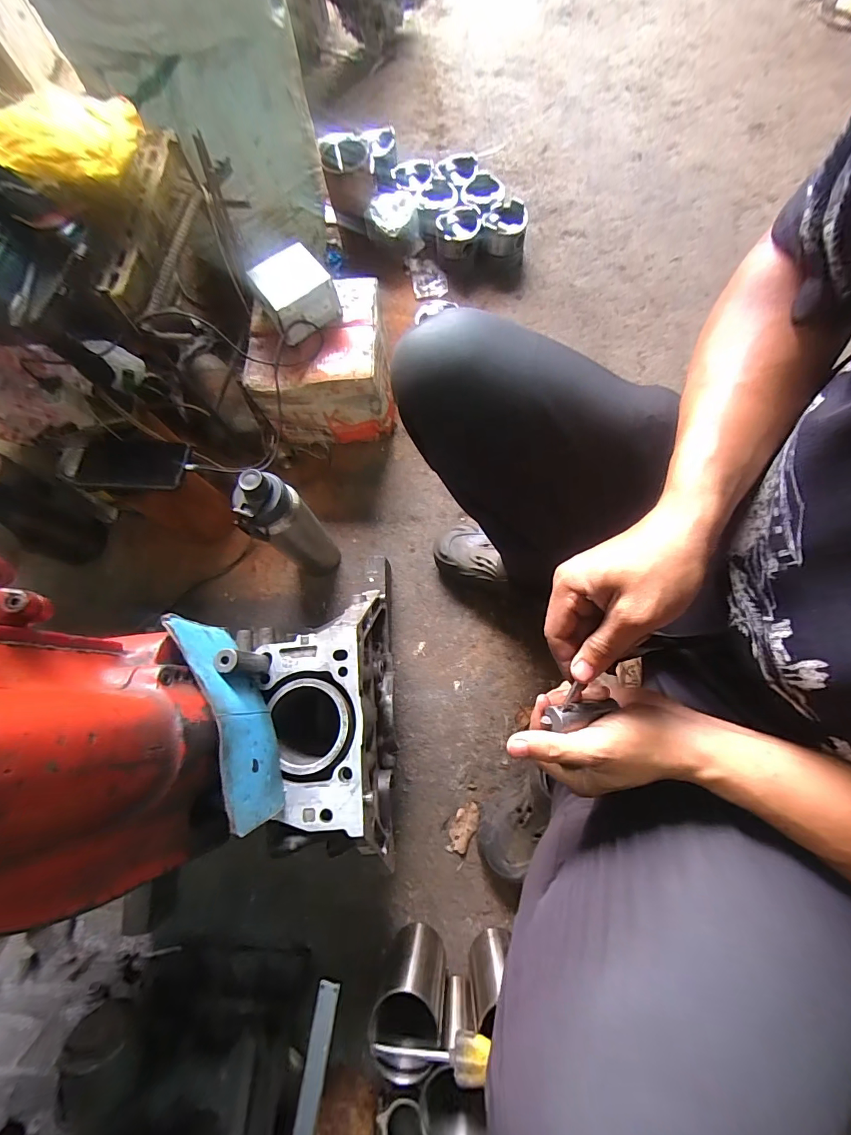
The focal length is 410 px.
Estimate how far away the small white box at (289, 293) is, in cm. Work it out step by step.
Edge pixels: (274, 253), (318, 330)
Physical size: about 14.5 cm
Size in pixels = sqrt((318 - 274)^2 + (330 - 253)^2) = 89 px
Distance = focal length * physical size / size in pixels = 410 * 14.5 / 89 = 66.8 cm
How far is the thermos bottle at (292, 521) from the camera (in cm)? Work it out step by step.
Edge pixels: (233, 489), (341, 556)
Physical size: about 19.4 cm
Size in pixels = sqrt((341 - 233)^2 + (556 - 489)^2) = 127 px
Distance = focal length * physical size / size in pixels = 410 * 19.4 / 127 = 62.6 cm
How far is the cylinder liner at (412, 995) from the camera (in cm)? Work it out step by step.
Edge pixels: (423, 922), (396, 1086)
Physical size: about 20.2 cm
Size in pixels = sqrt((423 - 396)^2 + (1086 - 922)^2) = 166 px
Distance = focal length * physical size / size in pixels = 410 * 20.2 / 166 = 49.9 cm
